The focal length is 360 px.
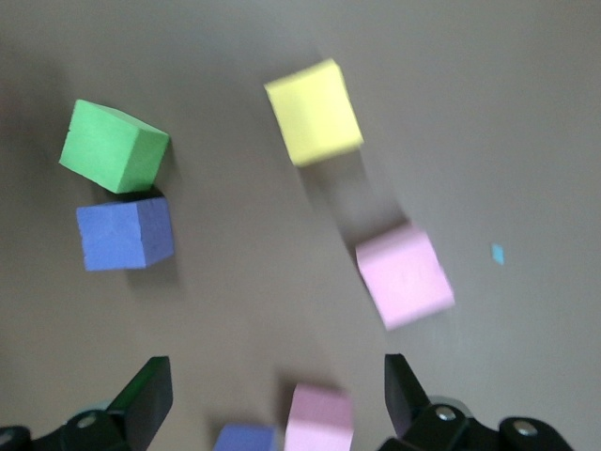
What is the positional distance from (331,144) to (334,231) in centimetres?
10.0

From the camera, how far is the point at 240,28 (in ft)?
1.106

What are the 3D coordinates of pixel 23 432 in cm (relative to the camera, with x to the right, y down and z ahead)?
(-8.0, 5.9, 10.4)

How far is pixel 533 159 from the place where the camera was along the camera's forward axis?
0.330 metres

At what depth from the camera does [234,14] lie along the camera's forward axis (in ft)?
1.101

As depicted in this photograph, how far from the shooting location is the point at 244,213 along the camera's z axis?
36.4cm

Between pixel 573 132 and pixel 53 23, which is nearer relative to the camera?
pixel 573 132

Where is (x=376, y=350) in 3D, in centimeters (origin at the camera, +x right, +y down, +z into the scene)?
(7.5, 12.8, 37.3)

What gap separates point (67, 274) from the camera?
392 millimetres

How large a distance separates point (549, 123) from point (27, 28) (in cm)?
50.6

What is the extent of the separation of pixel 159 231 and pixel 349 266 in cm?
18.9

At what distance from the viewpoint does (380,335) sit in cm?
37.1

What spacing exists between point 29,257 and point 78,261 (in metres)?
0.057

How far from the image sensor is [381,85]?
33.3 centimetres

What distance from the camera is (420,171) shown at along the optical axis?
1.121 feet

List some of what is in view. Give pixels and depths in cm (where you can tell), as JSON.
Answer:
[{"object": "purple block", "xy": [245, 438]}, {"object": "pink block", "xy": [319, 418], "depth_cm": 34.2}]
